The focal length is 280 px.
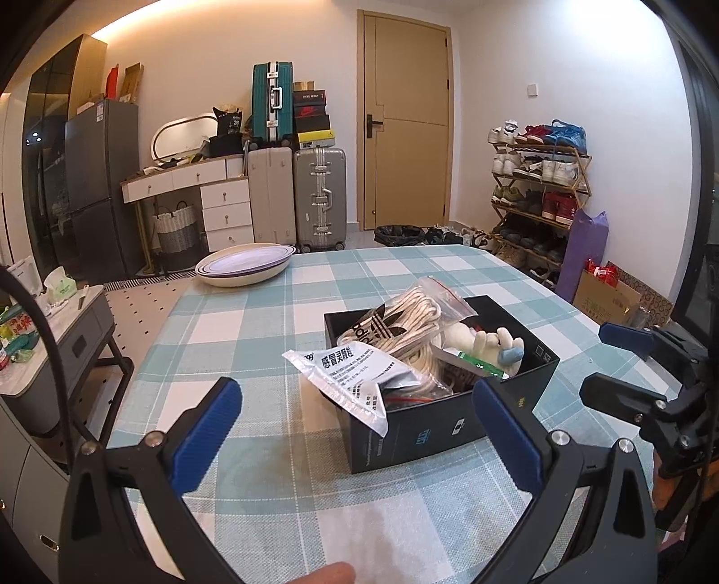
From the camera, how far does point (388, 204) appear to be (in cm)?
242.2

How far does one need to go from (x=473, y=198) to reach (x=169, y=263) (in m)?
2.570

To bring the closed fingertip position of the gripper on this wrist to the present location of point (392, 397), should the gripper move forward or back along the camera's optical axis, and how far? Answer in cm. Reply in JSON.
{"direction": "forward", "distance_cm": 5.3}

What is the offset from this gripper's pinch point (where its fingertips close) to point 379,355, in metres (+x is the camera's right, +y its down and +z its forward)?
(0.016, 0.006, 0.064)

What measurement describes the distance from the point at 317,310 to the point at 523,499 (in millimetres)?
345

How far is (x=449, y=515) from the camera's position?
143 millimetres

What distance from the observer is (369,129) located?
2.035 meters

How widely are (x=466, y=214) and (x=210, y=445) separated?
266.7 centimetres

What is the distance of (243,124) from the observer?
5.060 ft

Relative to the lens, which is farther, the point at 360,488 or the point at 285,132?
the point at 285,132

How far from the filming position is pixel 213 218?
165.0cm

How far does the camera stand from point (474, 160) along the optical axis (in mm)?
2086

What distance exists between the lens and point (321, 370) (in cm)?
15.1

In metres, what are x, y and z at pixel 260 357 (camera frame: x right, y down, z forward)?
(-0.113, 0.068, 0.299)

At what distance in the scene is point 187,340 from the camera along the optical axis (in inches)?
12.53

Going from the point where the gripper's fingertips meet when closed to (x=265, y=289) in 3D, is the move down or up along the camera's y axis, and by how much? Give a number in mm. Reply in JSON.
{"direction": "up", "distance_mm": 50}

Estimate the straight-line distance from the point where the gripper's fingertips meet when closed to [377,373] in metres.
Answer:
0.049

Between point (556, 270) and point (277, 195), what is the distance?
1790 millimetres

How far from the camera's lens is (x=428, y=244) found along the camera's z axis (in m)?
2.006

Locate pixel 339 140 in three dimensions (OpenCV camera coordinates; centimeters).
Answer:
(-15.2, -131.7, 203.3)

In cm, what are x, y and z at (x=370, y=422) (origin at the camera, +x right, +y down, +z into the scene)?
(0.7, 6.4, 13.3)

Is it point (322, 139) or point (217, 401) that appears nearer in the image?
point (217, 401)

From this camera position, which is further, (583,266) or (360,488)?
(583,266)

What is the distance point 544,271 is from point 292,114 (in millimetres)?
1923

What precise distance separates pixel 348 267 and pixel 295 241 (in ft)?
4.777

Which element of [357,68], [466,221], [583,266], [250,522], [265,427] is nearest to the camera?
[250,522]

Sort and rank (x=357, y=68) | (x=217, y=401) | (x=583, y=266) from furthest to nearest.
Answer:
1. (x=357, y=68)
2. (x=583, y=266)
3. (x=217, y=401)
